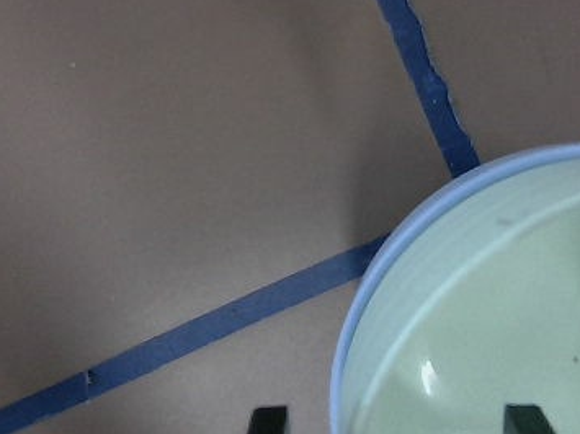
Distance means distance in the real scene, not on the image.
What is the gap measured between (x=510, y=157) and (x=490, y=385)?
0.08 metres

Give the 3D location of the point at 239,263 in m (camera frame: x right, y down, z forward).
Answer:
(-0.017, 0.016, 0.265)

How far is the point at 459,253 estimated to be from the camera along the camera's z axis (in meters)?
0.19

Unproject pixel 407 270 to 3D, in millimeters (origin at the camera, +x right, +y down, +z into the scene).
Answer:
(32, 14, 206)

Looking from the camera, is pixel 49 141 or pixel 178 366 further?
pixel 178 366

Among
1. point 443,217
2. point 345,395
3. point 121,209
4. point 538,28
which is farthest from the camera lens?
point 121,209

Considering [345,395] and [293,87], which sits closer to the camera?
[345,395]

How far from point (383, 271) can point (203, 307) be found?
78 millimetres

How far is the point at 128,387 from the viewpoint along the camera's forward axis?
0.28m

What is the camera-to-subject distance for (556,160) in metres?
0.22

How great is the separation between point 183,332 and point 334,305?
0.176 ft

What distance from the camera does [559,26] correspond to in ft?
0.79

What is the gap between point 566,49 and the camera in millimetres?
242

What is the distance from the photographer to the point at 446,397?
10.15 inches

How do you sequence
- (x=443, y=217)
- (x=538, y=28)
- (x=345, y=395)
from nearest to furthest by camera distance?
(x=345, y=395), (x=443, y=217), (x=538, y=28)

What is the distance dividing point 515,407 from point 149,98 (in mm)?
155

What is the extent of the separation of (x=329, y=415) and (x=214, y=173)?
97mm

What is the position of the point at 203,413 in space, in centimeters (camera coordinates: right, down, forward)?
(-3.1, 7.1, 28.2)

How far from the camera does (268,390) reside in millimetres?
278

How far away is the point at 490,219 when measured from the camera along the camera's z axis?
0.19 meters

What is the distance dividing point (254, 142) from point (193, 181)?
0.97 inches

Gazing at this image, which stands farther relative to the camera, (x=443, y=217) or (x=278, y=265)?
(x=278, y=265)

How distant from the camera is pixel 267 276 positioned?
0.27 meters
